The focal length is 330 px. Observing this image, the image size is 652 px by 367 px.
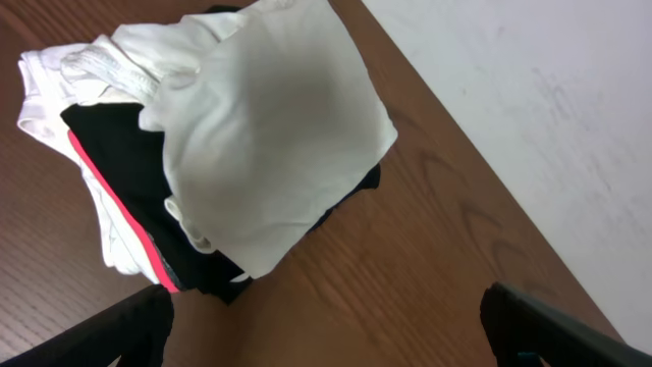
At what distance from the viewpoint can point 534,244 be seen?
595mm

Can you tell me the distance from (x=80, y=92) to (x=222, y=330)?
9.41 inches

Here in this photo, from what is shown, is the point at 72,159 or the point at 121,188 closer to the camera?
the point at 121,188

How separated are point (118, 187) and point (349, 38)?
0.205 meters

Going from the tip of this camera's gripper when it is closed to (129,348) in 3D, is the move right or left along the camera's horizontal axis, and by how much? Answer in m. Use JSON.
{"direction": "left", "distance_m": 0.046}

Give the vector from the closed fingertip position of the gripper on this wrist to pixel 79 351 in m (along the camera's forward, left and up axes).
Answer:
(-0.035, 0.045, 0.003)

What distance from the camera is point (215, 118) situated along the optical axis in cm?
20.3

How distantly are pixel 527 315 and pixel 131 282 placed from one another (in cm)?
31.3

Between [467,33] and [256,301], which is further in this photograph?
[467,33]

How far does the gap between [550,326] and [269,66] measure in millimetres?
207

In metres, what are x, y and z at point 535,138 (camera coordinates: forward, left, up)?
(0.473, -0.297, 0.066)

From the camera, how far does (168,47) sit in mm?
209

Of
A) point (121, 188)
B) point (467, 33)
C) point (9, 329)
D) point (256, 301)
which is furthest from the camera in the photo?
point (467, 33)

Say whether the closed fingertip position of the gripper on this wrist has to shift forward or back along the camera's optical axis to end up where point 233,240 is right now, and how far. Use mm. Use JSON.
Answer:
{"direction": "forward", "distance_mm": 128}

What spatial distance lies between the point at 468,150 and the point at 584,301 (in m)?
0.419

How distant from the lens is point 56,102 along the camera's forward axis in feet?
0.830

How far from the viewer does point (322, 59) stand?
245mm

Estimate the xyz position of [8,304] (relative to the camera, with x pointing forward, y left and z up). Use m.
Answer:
(0.251, 0.245, -0.092)

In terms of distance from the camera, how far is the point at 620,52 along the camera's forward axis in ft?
1.121

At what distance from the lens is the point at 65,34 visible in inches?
11.43

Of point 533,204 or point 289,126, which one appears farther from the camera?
point 533,204

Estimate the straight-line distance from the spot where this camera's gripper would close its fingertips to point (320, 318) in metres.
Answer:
0.304

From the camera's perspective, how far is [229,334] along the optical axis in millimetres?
326

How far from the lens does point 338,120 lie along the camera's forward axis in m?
0.262

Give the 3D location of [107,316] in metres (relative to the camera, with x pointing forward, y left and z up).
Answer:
(0.071, 0.048, -0.029)

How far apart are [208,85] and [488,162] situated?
0.500 m

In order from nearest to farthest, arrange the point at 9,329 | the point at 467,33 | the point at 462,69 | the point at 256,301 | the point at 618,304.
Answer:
the point at 9,329 < the point at 256,301 < the point at 467,33 < the point at 462,69 < the point at 618,304
